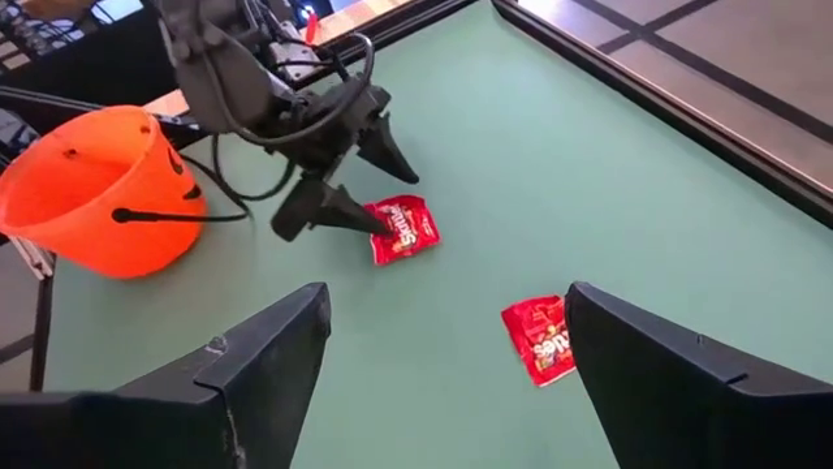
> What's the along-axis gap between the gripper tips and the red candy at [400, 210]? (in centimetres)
34.7
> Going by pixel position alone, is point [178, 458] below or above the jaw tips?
below
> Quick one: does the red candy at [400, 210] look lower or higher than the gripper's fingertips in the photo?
higher
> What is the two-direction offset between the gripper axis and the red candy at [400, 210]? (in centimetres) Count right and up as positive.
(-2.7, -8.1)
